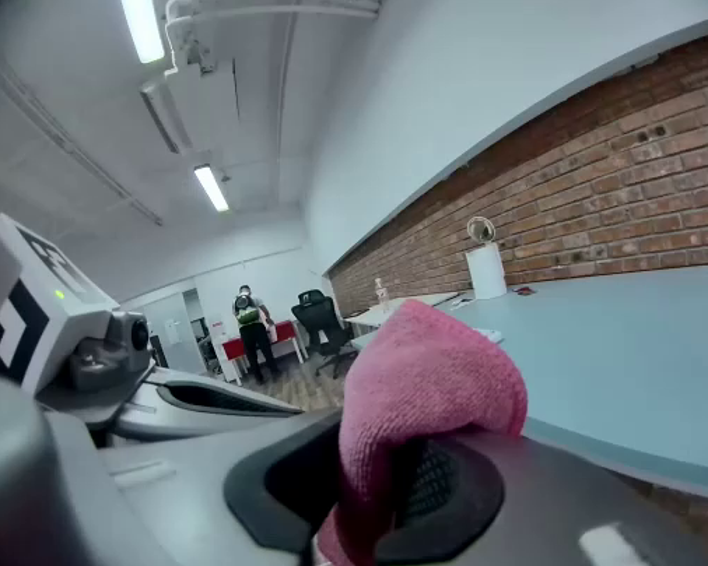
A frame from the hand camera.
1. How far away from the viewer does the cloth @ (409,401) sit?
0.07 m.
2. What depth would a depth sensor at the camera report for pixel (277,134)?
Depth: 2.59 m.
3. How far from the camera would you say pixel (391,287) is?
That's 2.10 m.
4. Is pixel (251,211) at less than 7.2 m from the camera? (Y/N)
Y
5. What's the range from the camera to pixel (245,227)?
It's about 4.32 m away.
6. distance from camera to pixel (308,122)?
Close to 2.47 m.
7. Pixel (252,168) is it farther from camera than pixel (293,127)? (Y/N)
Y
